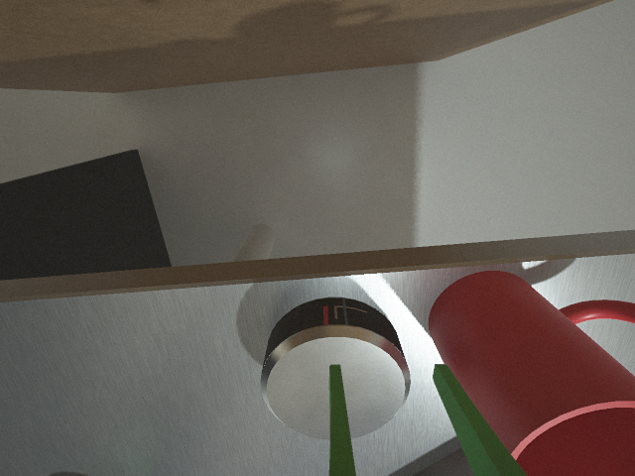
Operator: What's the z-distance of the spot at 116,340 from the camera? (in cm) Use a full sentence.
Robot: Relative to the camera, the spot at 116,340 sits at a depth of 21.3cm.
Operator: Please determine whether the mug near 539,374 is closer to the camera than the can near 323,345. Reply YES or NO.
Robot: YES
Operator: What's the range from the camera to the spot at 31,453? (in cm) Use a full sentence.
Robot: The spot at 31,453 sits 25.5cm from the camera.
Operator: How far does the spot at 54,288 lie from the point of view of this shot? (in cm) Use a full sentence.
Robot: The distance from the camera to the spot at 54,288 is 21.0cm.
Operator: What's the range from the camera to the spot at 339,20? (in cm) Use a full sentence.
Robot: The range from the camera to the spot at 339,20 is 33.6cm.
Operator: Does the gap between the lens and the spot at 186,143 exceed 60cm? Reply YES or NO.
Robot: YES
Operator: What's the distance between the mug near 539,374 and the can near 323,345? (in cm) Use a full sentence.
Robot: Going straight from the mug near 539,374 to the can near 323,345 covers 9.3cm.
